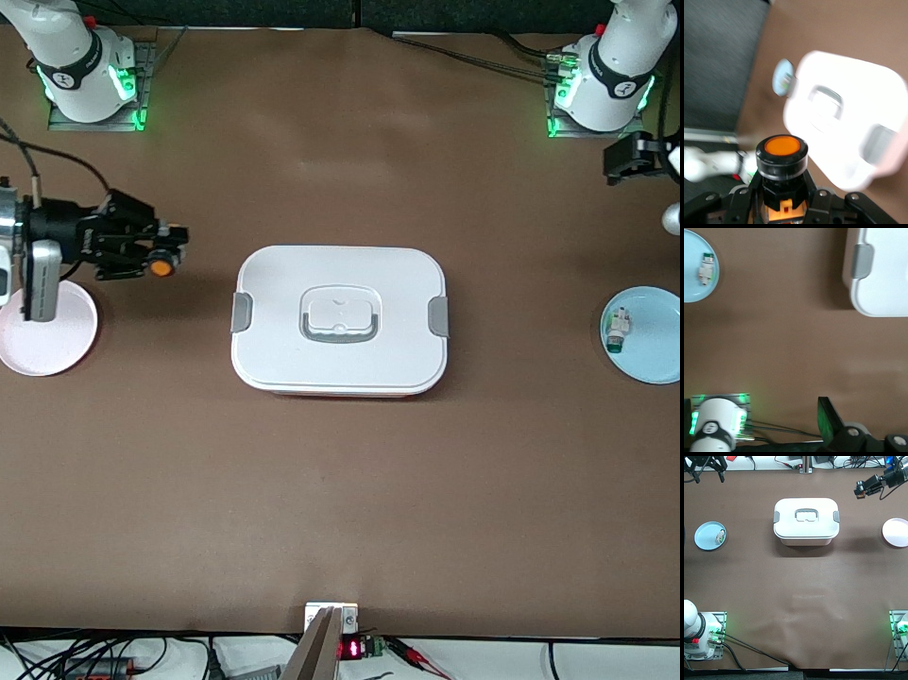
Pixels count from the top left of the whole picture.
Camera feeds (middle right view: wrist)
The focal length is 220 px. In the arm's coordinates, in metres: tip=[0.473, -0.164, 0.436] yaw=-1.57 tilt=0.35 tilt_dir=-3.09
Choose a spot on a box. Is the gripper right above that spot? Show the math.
Box: pixel (900, 258)
Going straight down, the gripper lands at: (761, 274)
Gap right in the image ≈ 0.270 m
Gap up in the image ≈ 0.059 m
Image right, in the arm's axes = (cos(yaw), sin(yaw)) = (cos(-1.57), sin(-1.57)) = (0.001, -1.000)
Image up, in the arm's axes = (-sin(yaw), cos(yaw)) = (1.000, 0.001)
Move = gap right * image right + gap up * image up = 0.270 * (0.001, -1.000) + 0.059 * (1.000, 0.001) = (0.059, -0.270) m
New position = tip + move = (0.473, -0.164) + (0.059, -0.270) = (0.532, -0.434) m
Distance to move = sqrt(0.059^2 + (-0.270)^2) = 0.276 m
Lined up (within 0.02 m)? 0.276 >= 0.02, so no
